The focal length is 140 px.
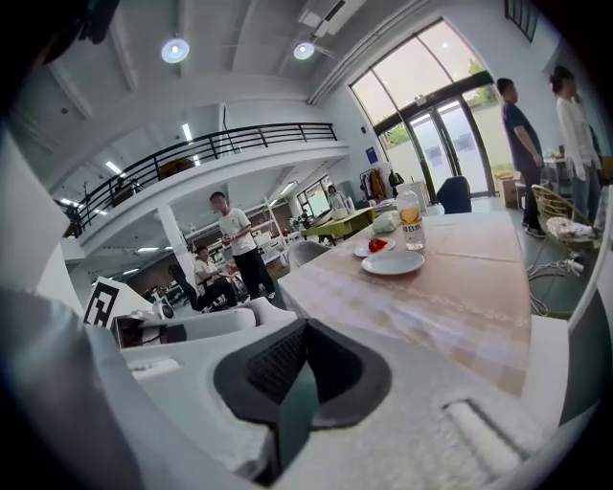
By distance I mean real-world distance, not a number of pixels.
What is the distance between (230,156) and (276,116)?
2070 millimetres

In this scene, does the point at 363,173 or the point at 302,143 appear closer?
the point at 302,143

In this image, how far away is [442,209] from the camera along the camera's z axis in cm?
257.8

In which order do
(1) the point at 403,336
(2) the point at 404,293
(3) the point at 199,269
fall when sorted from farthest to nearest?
(3) the point at 199,269 > (2) the point at 404,293 > (1) the point at 403,336

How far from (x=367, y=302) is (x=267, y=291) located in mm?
2260

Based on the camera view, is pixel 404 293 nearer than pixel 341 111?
Yes

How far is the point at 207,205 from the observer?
3.42m

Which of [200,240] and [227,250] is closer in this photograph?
[227,250]

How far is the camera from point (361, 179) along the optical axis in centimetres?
410.7

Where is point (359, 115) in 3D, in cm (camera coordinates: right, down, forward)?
(147.1, -376.4, 323.0)

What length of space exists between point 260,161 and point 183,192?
1.73m

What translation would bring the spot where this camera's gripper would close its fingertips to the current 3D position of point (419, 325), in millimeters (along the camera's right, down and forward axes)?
(179, 73, 70)

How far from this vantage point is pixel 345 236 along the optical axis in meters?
1.66

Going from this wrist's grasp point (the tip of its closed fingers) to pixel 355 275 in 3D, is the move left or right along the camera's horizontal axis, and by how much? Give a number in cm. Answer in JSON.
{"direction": "right", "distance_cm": 14.2}

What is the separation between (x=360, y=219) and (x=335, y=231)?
0.41 metres

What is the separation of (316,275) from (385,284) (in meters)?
0.25

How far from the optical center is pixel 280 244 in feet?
10.49

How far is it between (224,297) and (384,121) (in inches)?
221.24

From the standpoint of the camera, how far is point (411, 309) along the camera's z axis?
212mm

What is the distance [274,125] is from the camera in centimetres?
316.6

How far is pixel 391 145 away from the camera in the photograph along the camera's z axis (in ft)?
10.78

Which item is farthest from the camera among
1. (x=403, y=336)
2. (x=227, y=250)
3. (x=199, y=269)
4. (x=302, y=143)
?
(x=302, y=143)

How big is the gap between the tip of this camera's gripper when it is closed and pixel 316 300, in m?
0.27

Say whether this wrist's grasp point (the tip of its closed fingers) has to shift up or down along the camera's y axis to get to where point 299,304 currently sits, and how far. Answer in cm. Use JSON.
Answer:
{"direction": "down", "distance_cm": 10.9}

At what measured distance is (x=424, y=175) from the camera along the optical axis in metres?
2.97

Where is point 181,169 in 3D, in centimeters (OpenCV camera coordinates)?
(-279.2, -166.1, 236.4)

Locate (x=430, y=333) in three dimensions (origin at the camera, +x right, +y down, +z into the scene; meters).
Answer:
(0.178, 0.129, 0.155)
